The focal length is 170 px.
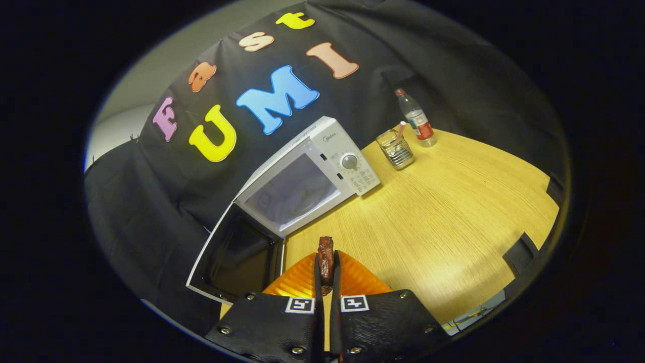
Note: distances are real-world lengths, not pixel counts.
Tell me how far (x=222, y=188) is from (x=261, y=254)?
2.115 feet

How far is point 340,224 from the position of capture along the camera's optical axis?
0.437 meters

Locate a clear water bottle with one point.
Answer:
[415,119]

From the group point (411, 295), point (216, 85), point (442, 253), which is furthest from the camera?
point (216, 85)

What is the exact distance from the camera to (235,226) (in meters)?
0.393

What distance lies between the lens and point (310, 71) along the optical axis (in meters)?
0.656

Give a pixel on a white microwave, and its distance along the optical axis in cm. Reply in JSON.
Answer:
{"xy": [322, 166], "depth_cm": 42.3}

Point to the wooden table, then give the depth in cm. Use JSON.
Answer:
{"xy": [444, 222], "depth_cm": 23.7}

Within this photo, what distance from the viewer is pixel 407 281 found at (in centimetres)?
19.9

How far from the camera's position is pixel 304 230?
20.71 inches

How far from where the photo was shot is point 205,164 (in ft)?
2.603

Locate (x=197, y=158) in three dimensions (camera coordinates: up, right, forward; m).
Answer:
(0.166, -0.745, 0.772)

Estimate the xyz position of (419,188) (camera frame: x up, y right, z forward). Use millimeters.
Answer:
(-18, 229, 346)

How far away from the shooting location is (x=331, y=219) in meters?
0.481

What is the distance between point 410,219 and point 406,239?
2.09 inches

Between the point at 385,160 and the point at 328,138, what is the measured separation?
274mm

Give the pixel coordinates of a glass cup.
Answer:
(395, 148)

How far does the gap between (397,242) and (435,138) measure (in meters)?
0.399

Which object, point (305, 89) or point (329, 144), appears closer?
point (329, 144)

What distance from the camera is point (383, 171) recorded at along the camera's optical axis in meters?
0.494
